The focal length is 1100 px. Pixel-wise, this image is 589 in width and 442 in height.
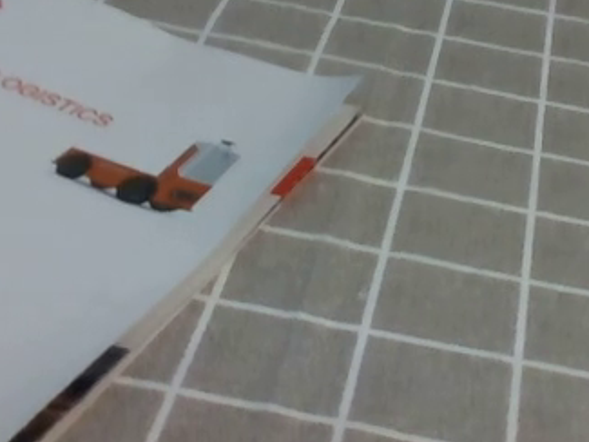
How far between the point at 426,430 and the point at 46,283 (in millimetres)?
125

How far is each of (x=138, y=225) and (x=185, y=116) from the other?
0.066 meters

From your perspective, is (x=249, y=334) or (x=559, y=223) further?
(x=559, y=223)

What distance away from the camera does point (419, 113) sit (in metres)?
0.442

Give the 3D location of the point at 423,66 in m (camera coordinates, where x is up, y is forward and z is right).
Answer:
(0.067, 0.471, 0.055)

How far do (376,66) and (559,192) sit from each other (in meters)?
0.103

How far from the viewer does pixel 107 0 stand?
482 mm

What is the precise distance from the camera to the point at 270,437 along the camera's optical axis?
306mm

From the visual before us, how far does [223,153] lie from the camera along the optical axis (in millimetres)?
405

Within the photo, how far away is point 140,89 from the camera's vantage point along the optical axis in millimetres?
431

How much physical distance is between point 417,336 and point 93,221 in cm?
11.3

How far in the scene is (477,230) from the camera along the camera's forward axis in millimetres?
386

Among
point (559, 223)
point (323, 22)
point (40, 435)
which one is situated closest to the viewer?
point (40, 435)

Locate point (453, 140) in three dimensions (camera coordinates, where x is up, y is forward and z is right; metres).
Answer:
(0.032, 0.430, 0.063)

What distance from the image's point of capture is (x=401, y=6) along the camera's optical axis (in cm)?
51.0

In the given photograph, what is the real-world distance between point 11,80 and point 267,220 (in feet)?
0.388

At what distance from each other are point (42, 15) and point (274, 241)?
0.530 ft

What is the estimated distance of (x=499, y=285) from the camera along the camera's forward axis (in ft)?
1.197

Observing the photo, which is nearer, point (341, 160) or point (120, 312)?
point (120, 312)

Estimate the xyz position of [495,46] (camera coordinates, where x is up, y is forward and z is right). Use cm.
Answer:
(7.9, 49.0, 9.0)

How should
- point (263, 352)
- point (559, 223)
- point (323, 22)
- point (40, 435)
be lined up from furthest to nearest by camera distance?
point (323, 22) → point (559, 223) → point (263, 352) → point (40, 435)

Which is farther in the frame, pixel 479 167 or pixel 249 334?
pixel 479 167

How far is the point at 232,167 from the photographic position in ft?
1.310
